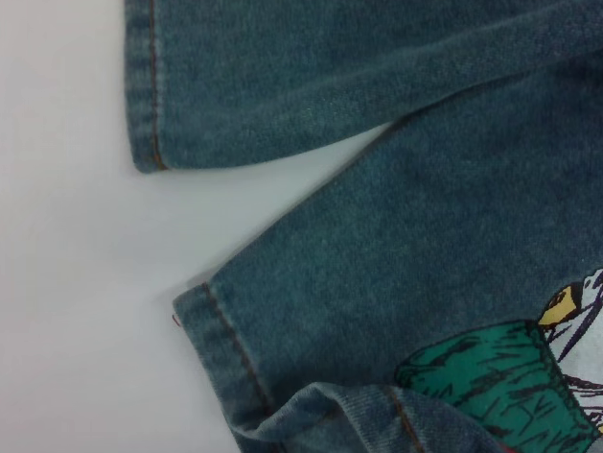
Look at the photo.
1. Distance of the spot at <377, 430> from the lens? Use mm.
approximately 196 millimetres
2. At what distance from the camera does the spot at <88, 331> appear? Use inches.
approximately 9.8 inches
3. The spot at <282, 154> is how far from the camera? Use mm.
approximately 239 millimetres
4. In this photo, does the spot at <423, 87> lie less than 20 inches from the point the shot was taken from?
yes
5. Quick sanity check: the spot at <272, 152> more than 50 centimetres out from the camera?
no
